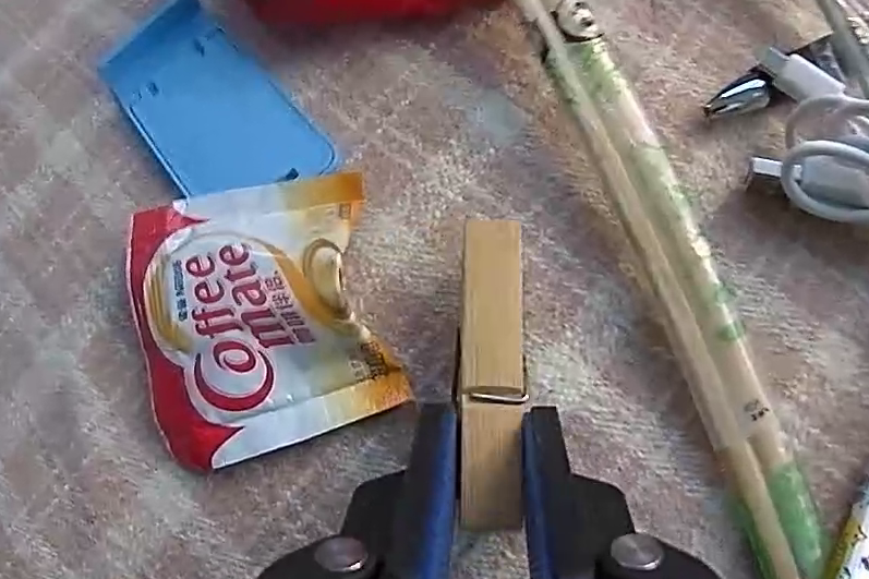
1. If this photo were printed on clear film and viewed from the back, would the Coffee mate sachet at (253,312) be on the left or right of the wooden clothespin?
right
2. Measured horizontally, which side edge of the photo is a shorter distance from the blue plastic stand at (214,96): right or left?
left
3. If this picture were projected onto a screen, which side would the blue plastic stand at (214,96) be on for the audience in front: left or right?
left
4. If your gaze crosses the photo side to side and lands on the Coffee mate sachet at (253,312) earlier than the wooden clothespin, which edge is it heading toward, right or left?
right
